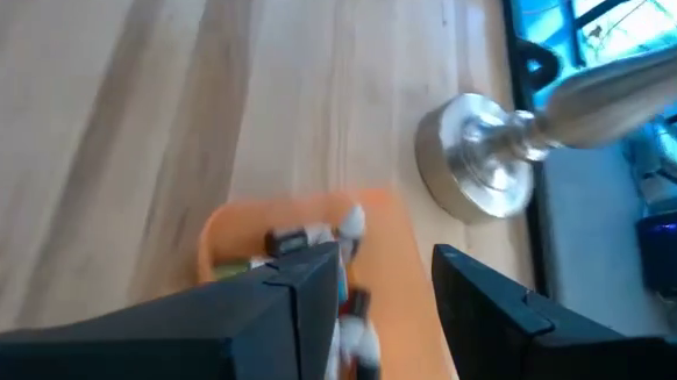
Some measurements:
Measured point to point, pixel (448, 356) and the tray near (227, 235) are 19.9 cm apart.
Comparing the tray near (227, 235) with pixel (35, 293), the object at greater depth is the tray near (227, 235).
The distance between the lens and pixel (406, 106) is 36.1 cm.
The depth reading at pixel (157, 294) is 21.6 cm.
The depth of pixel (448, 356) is 29.8 cm.
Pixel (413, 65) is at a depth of 38.3 cm.
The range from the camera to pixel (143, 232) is 22.2 cm.
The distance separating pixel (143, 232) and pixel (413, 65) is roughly 29.1 cm.
